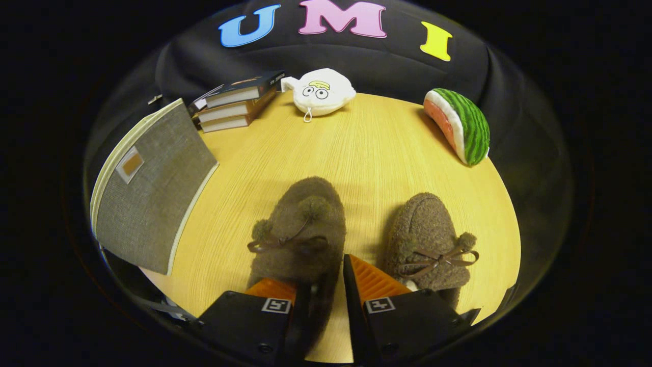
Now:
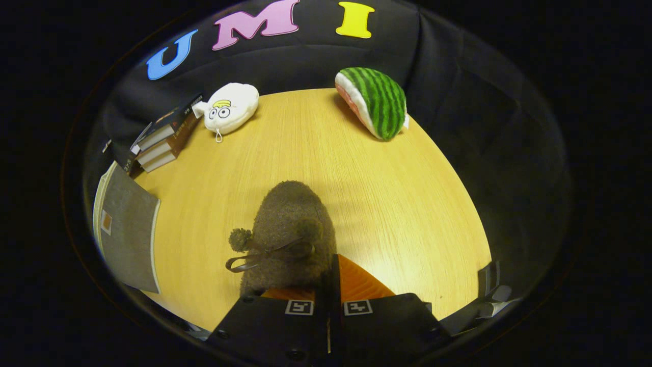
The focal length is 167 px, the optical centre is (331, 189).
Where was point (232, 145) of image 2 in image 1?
[321, 129]
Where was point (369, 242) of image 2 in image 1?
hidden
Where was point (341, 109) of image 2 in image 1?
[427, 125]
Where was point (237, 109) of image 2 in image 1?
[334, 95]
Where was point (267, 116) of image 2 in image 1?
[358, 112]
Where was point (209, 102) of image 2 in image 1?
[303, 80]
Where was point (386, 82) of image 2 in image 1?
[478, 113]
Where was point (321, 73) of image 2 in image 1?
[402, 85]
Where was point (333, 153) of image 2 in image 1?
[430, 165]
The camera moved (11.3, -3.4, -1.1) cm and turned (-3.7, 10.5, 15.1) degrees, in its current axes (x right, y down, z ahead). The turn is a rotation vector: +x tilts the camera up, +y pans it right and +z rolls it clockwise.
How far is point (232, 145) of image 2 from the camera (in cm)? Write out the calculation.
Same point in image 1: (321, 129)
Lens distortion: too large to triangulate
Depth by eye ~ 33.0 cm
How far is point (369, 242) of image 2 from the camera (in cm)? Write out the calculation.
Same point in image 1: hidden, so can't triangulate
Depth by eye ~ 22.1 cm
